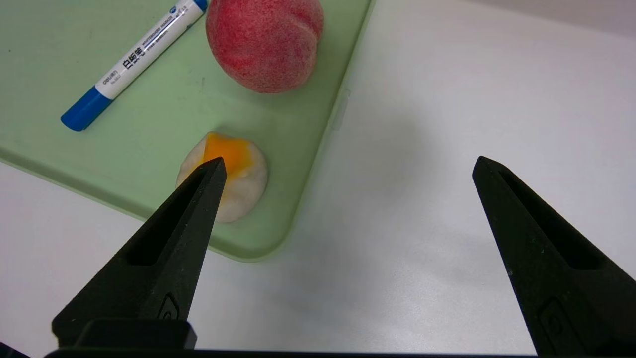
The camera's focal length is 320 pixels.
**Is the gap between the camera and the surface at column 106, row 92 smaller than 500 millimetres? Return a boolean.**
True

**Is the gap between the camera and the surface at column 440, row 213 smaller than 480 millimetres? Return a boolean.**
True

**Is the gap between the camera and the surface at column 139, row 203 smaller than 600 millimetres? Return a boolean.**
True

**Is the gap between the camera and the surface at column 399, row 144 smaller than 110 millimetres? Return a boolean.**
False

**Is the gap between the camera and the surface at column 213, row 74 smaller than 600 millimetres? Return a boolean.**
True

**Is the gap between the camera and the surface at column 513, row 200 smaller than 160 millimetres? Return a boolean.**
True

